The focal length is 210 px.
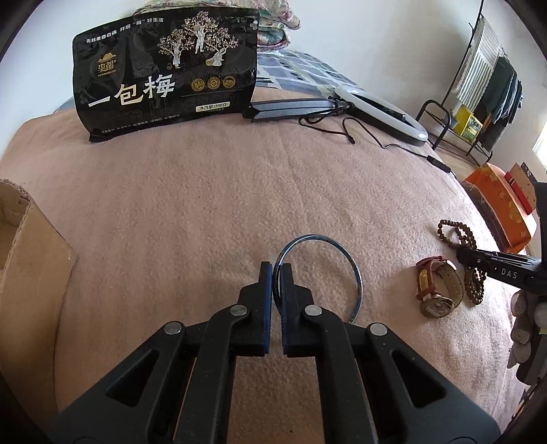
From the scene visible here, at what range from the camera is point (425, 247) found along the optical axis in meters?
0.179

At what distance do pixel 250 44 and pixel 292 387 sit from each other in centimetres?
33.8

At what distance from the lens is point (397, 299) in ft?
0.453

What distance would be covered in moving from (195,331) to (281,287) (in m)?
0.046

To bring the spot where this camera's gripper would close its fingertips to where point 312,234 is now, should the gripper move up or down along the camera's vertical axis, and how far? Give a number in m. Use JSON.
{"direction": "up", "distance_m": 0.020}

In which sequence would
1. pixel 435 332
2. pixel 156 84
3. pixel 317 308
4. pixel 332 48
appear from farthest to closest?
pixel 332 48 > pixel 156 84 > pixel 435 332 > pixel 317 308

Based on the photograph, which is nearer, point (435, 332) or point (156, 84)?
point (435, 332)

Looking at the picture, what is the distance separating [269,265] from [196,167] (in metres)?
0.123

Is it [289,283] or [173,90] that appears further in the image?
[173,90]

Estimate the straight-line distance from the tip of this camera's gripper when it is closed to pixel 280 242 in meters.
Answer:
0.028

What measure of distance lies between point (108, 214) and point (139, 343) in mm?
105

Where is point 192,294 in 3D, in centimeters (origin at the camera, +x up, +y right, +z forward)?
(-4.9, -5.0, 11.7)

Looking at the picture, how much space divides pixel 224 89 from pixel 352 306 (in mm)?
273

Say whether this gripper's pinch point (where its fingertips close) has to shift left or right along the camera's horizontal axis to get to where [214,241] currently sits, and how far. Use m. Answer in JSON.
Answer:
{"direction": "left", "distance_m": 0.041}

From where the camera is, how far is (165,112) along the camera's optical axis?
0.214 m

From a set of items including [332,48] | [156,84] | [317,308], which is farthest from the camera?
[332,48]

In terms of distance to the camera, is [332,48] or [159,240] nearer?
[159,240]

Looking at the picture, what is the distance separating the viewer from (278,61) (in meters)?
0.665

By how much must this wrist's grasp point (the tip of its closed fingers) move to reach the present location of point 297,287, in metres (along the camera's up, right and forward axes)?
(0.000, 0.012, -0.033)

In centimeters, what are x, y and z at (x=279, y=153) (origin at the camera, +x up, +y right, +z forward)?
(6.8, 0.6, 22.4)

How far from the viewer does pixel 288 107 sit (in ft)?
0.866

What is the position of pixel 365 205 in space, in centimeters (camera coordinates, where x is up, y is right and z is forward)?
(1.0, 9.2, 19.9)

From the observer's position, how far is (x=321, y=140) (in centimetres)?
26.2

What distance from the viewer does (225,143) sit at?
0.216 m

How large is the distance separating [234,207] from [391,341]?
140 millimetres

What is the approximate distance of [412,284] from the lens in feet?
0.490

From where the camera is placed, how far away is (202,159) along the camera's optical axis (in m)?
0.194
